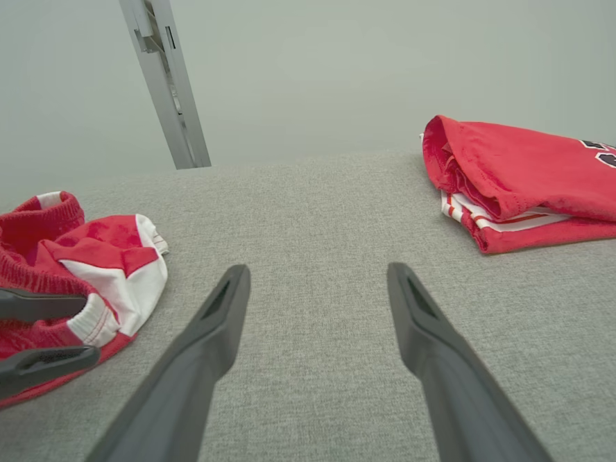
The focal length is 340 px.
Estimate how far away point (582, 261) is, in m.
0.235
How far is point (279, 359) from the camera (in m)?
0.190
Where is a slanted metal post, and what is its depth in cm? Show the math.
Location: (168, 82)
Opposite edges: (148, 86), (187, 76)
Size in pixels = √((187 - 148)² + (86 - 76)²) = 40 px
True size ≈ 8.0 cm
Distance from the camera = focal length × true size / size in pixels = 340 × 8.0 / 40 = 68.0 cm
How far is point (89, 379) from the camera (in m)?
0.188
